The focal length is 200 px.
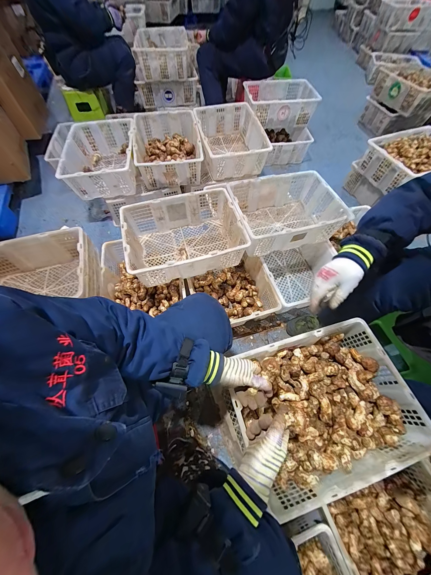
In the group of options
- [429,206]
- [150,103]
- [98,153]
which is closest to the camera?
[429,206]

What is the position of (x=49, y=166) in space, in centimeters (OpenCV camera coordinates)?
(-113.1, -82.8, 136.1)

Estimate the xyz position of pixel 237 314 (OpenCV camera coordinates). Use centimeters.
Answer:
(10.3, 12.8, 94.6)

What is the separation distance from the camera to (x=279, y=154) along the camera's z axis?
1504 mm

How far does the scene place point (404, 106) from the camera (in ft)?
5.185

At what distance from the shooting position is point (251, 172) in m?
1.239

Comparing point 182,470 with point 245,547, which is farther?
point 182,470

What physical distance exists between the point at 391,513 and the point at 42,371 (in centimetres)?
96.6

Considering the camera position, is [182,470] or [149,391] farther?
[182,470]

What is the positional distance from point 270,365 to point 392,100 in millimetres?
2433

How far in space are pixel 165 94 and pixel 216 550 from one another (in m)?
2.335

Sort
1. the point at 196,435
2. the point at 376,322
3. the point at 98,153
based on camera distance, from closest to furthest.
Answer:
the point at 196,435 → the point at 376,322 → the point at 98,153

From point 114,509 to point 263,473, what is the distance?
10.10 inches

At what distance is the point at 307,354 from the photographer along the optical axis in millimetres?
664

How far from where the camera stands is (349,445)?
52.1 cm

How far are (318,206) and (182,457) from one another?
1218mm

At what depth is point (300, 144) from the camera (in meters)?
1.454

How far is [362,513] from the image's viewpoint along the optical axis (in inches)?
23.12

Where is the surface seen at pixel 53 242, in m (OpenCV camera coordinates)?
(-0.699, -0.196, 0.861)

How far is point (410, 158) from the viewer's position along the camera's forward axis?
111.8 cm

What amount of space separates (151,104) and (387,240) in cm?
209.3

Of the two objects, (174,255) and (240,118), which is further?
(240,118)

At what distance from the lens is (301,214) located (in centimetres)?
110.9
